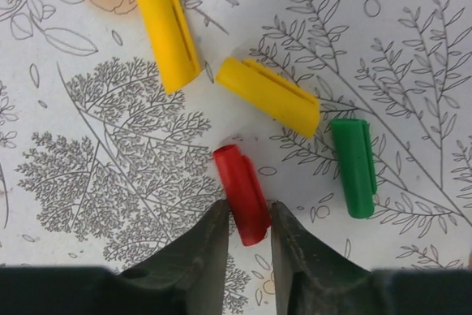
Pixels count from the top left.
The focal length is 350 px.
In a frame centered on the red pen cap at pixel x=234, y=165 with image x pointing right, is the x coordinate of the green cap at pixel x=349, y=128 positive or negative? positive
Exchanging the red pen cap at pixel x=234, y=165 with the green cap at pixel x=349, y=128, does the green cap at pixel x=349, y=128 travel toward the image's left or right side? left
